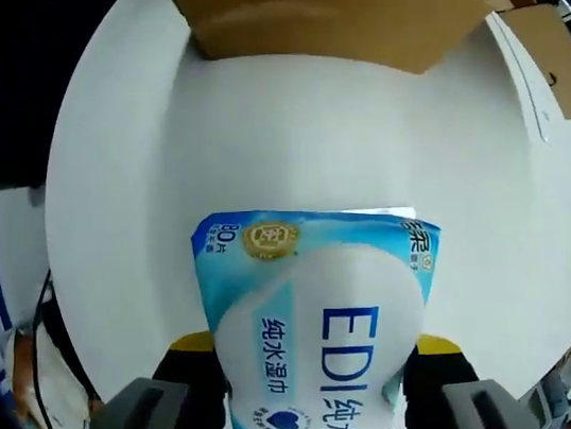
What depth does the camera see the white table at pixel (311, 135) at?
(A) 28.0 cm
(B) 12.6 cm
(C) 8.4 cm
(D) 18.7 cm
B
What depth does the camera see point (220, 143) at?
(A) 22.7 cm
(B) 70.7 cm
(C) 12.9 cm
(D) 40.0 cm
C
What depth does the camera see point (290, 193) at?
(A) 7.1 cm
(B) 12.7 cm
B
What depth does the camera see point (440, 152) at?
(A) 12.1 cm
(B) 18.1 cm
A
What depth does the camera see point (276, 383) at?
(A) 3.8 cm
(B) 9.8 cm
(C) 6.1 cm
C
